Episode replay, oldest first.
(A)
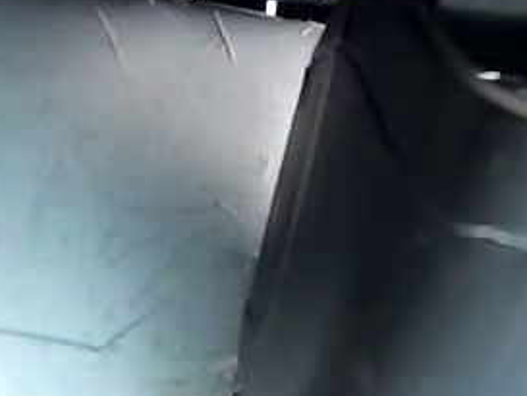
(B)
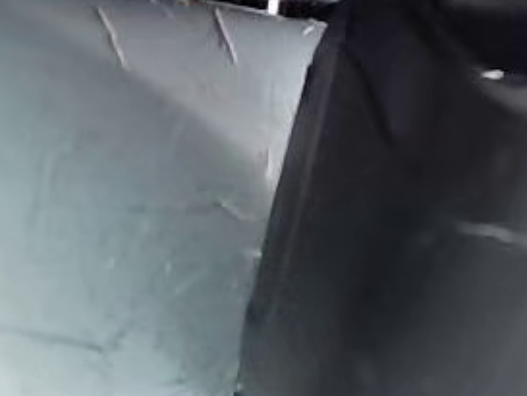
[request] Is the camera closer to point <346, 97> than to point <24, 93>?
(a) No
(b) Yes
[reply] (b)
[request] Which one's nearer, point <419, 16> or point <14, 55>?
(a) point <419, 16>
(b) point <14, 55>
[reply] (a)
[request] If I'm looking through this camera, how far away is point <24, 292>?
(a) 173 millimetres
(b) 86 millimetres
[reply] (b)
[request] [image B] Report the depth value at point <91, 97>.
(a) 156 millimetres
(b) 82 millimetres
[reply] (b)
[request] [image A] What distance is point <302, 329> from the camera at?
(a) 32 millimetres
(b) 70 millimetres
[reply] (b)
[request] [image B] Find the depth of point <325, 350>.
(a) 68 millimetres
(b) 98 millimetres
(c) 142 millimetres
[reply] (a)
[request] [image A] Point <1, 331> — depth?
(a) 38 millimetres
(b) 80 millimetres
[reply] (b)
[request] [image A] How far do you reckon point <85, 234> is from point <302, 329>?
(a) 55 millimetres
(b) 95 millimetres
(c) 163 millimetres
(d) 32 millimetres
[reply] (d)
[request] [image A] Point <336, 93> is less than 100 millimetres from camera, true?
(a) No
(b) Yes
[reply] (b)
